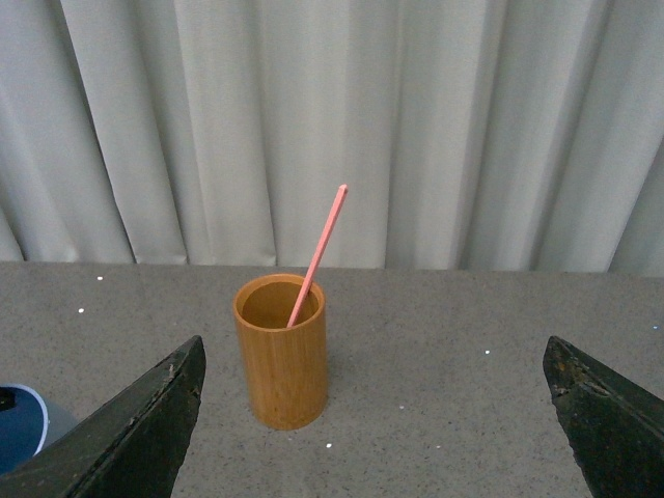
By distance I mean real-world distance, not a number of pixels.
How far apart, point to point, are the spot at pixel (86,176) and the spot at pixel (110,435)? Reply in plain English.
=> 60.8 cm
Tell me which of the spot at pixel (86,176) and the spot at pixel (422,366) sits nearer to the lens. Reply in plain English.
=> The spot at pixel (422,366), I think.
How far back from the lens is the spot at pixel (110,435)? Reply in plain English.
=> I'd say 6.7 cm.
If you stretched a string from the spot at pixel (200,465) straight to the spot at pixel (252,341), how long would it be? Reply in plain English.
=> ~12.9 cm
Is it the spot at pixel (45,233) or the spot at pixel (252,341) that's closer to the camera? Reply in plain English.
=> That's the spot at pixel (252,341).
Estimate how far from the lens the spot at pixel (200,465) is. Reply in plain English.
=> 36.7 cm, roughly.
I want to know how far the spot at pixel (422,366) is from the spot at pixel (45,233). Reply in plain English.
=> Roughly 60.6 cm.
